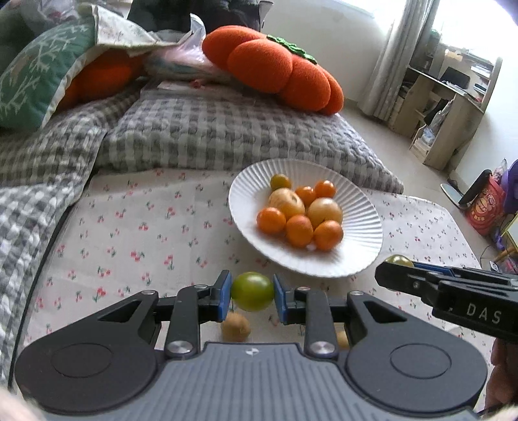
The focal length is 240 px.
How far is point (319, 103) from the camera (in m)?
0.46
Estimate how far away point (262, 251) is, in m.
0.24
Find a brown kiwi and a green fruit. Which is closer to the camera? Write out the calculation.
Brown kiwi: at (235, 327), depth: about 21.0 cm
Green fruit: at (253, 290), depth: about 13.8 cm
Compare the depths: 13.8 < 21.0
Answer: green fruit
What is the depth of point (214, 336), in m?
0.22
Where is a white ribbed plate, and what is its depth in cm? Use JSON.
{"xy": [363, 214], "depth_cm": 32.9}
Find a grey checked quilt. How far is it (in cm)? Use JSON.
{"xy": [227, 130], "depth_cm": 38.0}
